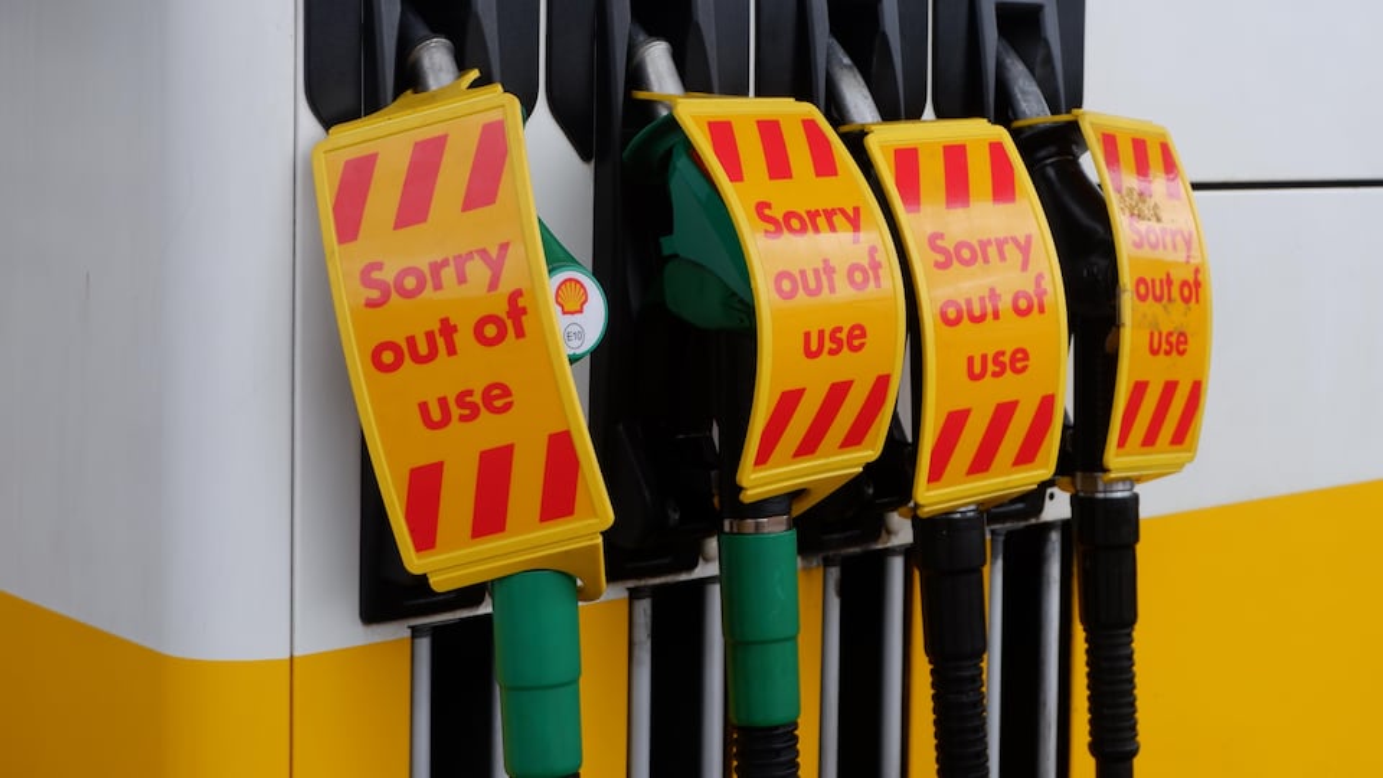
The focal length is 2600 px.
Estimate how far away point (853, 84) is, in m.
1.40
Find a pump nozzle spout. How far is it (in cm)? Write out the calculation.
Location: (653, 66)
Opposite edges: (633, 22), (667, 111)
Size in the image = sqrt((667 - 633)^2 + (111 - 22)^2) = 95 px
Physical size: about 4.9 cm
Depth = focal length * physical size / size in the image = 2600 * 4.9 / 95 = 134.1 cm
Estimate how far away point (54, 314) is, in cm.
130.5
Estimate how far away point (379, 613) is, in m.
1.27
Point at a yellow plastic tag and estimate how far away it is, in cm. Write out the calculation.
Location: (460, 343)
Opposite edges: (399, 101), (512, 572)
Size in the image = sqrt((512 - 399)^2 + (572 - 101)^2) = 484 px
Physical size: about 22.0 cm
Depth = focal length * physical size / size in the image = 2600 * 22.0 / 484 = 118.2 cm
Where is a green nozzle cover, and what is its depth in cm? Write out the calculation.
Location: (761, 627)
Opposite edges: (757, 535), (764, 725)
Size in the image = sqrt((764 - 757)^2 + (725 - 535)^2) = 190 px
Physical size: about 9.3 cm
Depth = focal length * physical size / size in the image = 2600 * 9.3 / 190 = 127.3 cm
